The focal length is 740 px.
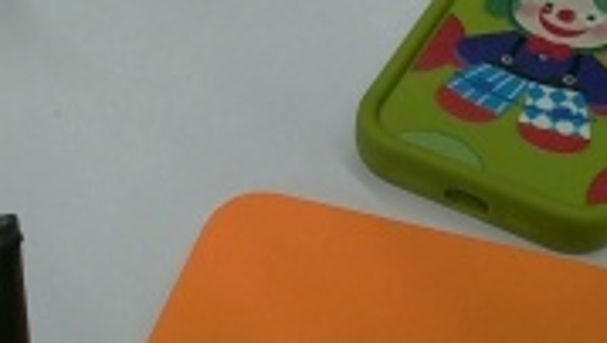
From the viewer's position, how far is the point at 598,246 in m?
0.181

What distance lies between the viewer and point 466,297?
0.167 m

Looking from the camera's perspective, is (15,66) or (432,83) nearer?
(432,83)

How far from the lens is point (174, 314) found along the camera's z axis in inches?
6.70

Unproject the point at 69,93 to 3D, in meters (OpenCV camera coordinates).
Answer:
(-0.074, -0.024, 0.233)

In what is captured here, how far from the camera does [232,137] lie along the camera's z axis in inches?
8.49

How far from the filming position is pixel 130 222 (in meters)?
0.200

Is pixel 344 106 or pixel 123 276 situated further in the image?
pixel 344 106

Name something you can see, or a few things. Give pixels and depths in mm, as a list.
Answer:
- green case (551, 56): 211 mm

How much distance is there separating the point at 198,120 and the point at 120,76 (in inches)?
1.34

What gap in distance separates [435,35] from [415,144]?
1.67 inches

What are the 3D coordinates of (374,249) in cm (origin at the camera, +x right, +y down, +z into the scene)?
(1.7, 1.9, 17.6)

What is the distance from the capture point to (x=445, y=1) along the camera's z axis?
8.91 inches

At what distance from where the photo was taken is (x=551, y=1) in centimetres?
22.5

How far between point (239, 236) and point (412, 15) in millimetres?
103

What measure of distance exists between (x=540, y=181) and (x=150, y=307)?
0.337 feet

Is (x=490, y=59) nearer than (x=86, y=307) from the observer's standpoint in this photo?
No

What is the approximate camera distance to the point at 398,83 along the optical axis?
20.8 cm
